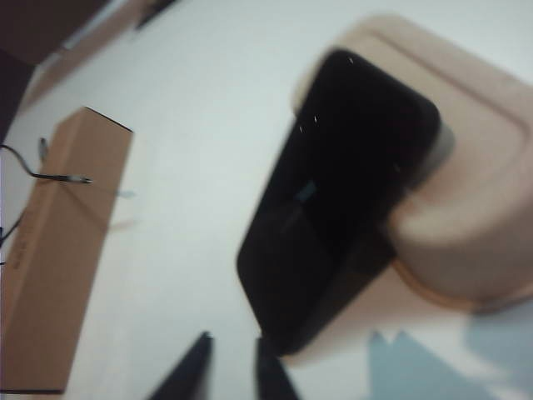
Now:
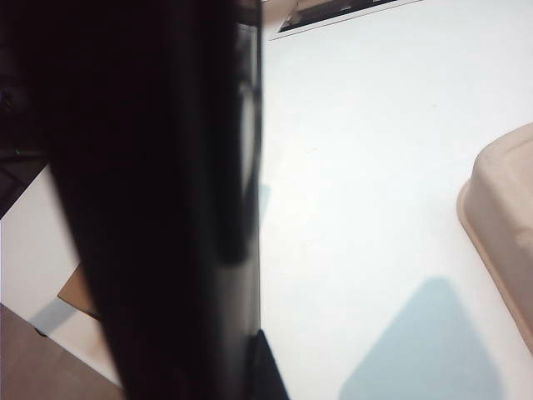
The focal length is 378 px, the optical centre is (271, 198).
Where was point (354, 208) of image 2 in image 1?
[225, 181]
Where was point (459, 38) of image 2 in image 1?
out of view
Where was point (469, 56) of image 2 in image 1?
out of view
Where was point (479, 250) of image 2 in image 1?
hidden
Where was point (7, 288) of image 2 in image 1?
out of view
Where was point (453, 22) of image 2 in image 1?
out of view
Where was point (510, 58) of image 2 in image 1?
out of view
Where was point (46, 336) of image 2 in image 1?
out of view
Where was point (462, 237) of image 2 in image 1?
hidden
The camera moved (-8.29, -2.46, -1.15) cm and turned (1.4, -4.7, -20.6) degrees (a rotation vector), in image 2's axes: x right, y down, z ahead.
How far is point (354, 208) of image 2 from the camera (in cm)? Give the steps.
Same point in image 1: (225, 181)
Lens distortion: small
Corrected for the turn = (225, 181) rotated by (-1.4, 4.7, 20.6) degrees = (263, 181)
Shift in x = 263 - 354 = -91 px
Pixels from centre = 263 - 271 = -8 px
Depth = (focal length * move right - pixels from centre * move ahead) / shift = (378 * (-8.29) - (-8) * (-1.15)) / (-91) = (-3133.62 - 9.2) / (-91) = -3142.82 / (-91) = 34.5 cm
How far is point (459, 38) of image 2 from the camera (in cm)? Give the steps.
Same point in image 1: out of view, so can't triangulate
Estimated depth ~ 41.1 cm
